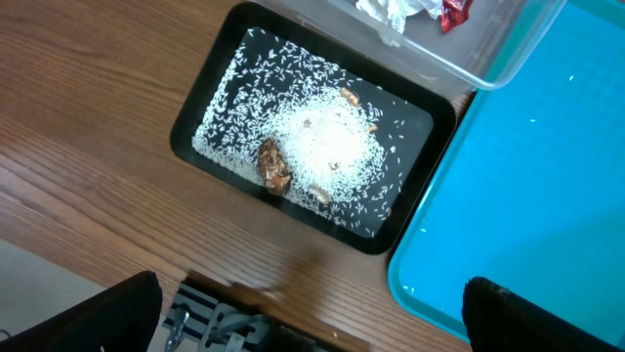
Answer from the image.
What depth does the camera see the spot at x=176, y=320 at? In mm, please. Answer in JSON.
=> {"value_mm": 371}
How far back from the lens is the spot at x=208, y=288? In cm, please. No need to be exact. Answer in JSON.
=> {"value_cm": 39}
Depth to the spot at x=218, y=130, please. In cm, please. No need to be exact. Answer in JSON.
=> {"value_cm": 38}
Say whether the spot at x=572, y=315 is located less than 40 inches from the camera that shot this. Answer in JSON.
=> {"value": true}
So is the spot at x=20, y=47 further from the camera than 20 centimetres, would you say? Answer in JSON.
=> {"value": true}
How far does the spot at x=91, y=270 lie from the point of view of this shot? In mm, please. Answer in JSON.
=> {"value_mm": 391}
